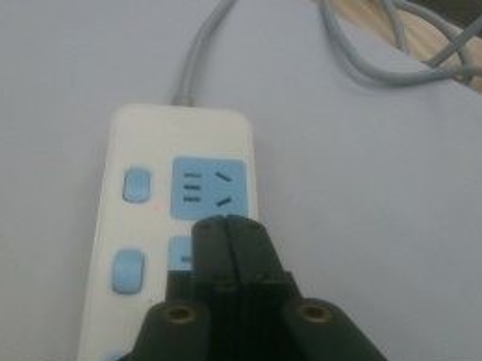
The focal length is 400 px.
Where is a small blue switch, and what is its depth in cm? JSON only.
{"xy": [130, 258], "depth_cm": 16.3}
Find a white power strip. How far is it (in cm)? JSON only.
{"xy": [178, 169], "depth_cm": 18.8}
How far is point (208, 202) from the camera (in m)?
0.180
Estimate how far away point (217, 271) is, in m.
0.088
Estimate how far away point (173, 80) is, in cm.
25.6
